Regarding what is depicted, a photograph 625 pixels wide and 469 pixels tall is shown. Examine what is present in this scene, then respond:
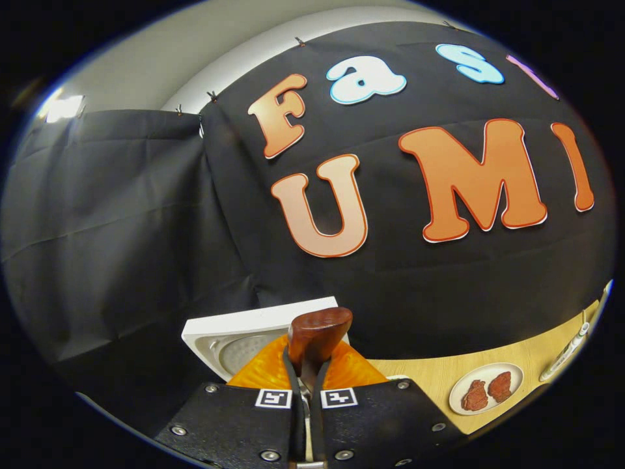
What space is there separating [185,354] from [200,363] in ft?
0.238

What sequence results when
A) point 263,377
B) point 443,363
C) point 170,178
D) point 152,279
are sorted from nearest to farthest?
point 263,377, point 443,363, point 152,279, point 170,178

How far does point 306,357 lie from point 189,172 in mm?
877

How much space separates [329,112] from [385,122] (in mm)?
170

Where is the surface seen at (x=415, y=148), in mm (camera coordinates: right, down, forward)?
(251, -235, 424)

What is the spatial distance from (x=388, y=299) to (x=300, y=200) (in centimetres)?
43.2

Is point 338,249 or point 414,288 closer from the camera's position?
point 414,288

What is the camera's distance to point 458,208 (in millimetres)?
409

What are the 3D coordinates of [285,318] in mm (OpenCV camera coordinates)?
(-31, 113, 228)

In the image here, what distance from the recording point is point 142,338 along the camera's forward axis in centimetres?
39.5

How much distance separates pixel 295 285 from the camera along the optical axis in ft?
2.406

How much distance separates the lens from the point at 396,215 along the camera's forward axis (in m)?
0.497

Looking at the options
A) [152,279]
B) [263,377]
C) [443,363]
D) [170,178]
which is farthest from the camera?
[170,178]

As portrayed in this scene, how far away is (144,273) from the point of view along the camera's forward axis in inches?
18.94

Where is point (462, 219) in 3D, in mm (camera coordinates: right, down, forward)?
(361, -43, 408)

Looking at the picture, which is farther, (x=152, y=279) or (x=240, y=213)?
(x=240, y=213)

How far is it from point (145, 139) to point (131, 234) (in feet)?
1.526

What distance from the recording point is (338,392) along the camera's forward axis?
6.1 cm

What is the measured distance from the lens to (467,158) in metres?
0.363

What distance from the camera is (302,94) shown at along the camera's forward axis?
1.750 ft

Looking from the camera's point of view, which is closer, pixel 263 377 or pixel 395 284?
pixel 263 377

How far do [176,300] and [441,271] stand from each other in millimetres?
791

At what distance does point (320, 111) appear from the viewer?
52.3cm
